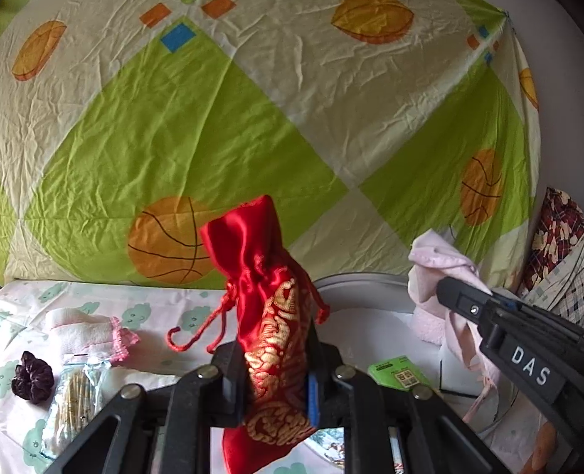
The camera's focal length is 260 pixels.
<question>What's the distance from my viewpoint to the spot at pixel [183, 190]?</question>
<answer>30.2cm</answer>
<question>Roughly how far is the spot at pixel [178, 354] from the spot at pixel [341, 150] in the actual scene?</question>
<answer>32.9cm</answer>
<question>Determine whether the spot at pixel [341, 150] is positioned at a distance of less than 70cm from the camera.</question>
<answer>yes</answer>
